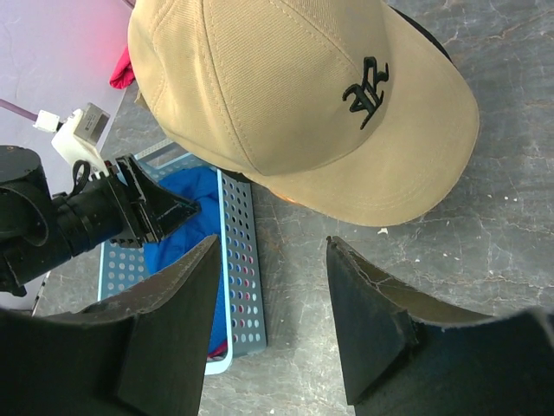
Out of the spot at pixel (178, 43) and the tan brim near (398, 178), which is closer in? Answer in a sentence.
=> Of the spot at pixel (178, 43) and the tan brim near (398, 178), the shallower in depth is the spot at pixel (178, 43).
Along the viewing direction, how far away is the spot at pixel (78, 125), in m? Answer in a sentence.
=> From the viewpoint of this photo, the spot at pixel (78, 125) is 0.330 m away.
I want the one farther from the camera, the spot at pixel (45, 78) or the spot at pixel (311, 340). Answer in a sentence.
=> Comparing how far the spot at pixel (45, 78) and the spot at pixel (311, 340) are from the camera, the farther is the spot at pixel (45, 78).
